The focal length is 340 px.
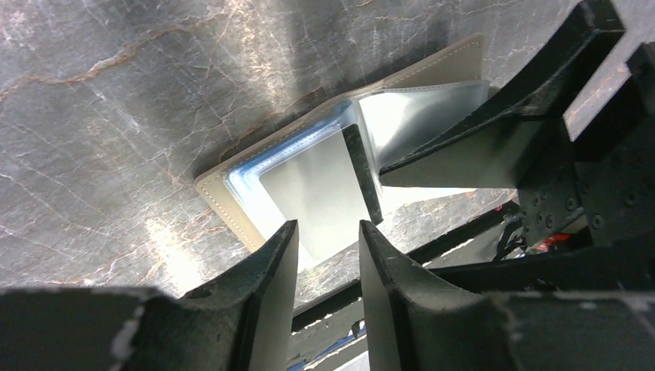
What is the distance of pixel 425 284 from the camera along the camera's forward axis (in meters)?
0.081

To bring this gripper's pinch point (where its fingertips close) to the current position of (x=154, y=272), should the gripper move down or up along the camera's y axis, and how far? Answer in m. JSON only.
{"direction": "down", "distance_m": 0.026}

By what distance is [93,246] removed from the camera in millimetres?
148

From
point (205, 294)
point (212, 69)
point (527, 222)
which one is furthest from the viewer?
point (527, 222)

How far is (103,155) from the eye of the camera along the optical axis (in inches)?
5.04

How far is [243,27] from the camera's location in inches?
4.93

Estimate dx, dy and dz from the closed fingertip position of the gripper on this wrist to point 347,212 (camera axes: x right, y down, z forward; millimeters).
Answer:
(10, -3, 51)

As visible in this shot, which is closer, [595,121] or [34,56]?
[34,56]

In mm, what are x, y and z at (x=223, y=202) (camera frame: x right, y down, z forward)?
(-54, 8, 166)

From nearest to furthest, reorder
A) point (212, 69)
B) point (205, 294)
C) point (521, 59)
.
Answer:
point (205, 294)
point (212, 69)
point (521, 59)

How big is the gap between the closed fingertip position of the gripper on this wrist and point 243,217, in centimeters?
5.1

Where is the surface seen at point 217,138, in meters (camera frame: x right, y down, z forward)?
(-0.051, -0.021, 0.147)

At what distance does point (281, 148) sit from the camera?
15.6cm

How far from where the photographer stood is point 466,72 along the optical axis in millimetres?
187

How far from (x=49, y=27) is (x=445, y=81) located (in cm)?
16.9

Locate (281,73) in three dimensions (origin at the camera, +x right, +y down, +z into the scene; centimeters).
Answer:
(-2.2, -4.9, 14.3)

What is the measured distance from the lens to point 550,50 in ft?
0.431

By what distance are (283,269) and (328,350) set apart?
0.882 ft

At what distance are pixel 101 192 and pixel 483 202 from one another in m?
0.291

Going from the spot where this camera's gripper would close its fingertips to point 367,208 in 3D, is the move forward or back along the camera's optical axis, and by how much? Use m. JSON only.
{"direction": "forward", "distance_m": 0.056}

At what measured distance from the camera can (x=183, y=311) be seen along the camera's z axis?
0.038 meters

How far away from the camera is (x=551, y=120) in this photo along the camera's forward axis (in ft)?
0.475

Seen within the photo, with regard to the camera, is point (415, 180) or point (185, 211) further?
point (415, 180)

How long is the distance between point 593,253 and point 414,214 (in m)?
0.165

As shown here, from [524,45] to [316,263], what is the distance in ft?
0.627

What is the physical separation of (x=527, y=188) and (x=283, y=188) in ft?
0.426

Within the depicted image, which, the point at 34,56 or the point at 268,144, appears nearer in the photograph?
the point at 34,56
